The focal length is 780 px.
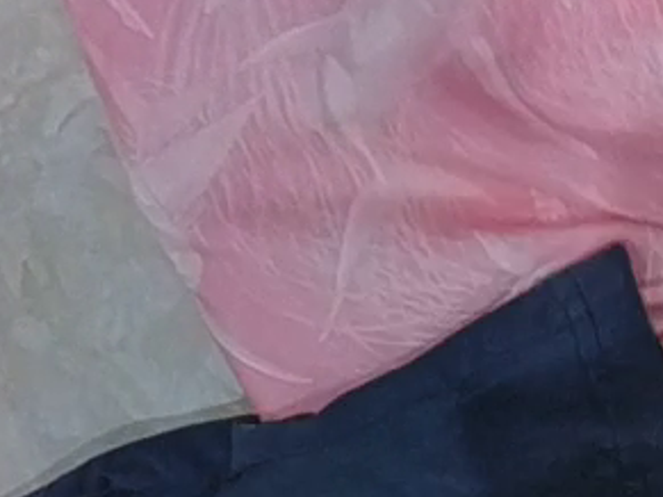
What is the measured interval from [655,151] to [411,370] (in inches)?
3.61

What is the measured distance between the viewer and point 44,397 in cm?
27.6

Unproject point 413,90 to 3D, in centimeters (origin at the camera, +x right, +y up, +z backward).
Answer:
(2.2, 4.3, -20.7)

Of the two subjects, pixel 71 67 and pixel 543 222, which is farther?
pixel 71 67

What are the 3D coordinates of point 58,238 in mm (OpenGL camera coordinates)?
(-99, 3, -269)

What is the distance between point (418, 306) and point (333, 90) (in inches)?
2.51

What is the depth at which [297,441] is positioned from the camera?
0.789 ft

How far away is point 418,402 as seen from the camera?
227mm

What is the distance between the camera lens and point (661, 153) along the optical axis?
198 millimetres

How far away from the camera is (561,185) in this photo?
204 mm

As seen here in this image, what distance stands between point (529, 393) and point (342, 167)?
8.5 centimetres

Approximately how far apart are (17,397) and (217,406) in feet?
0.272

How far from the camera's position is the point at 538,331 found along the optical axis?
21.0cm

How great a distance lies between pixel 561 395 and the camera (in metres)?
0.217

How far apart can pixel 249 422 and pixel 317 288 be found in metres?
0.065

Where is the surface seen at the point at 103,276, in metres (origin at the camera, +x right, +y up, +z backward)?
(-0.080, -0.010, -0.267)

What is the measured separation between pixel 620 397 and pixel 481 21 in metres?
0.116

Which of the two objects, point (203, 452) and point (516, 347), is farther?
point (203, 452)

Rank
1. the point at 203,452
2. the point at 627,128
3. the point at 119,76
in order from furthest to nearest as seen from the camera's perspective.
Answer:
the point at 203,452 > the point at 119,76 > the point at 627,128

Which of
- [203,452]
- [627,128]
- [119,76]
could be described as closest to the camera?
[627,128]

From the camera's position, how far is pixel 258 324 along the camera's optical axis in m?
0.228

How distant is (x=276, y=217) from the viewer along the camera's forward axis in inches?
8.71

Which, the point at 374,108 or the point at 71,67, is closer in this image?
the point at 374,108
